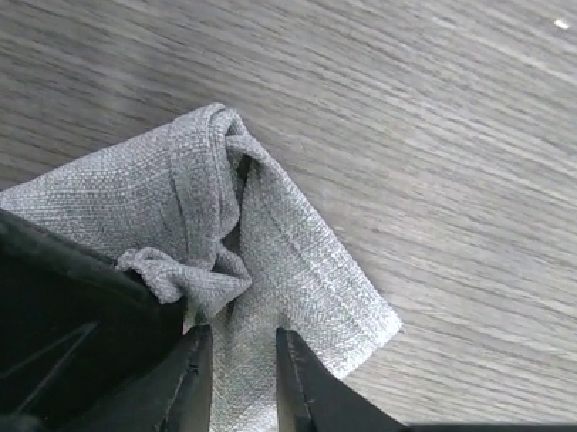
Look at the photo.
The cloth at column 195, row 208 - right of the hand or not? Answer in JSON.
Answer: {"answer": false}
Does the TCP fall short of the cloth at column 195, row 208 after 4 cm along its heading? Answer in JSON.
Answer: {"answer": false}
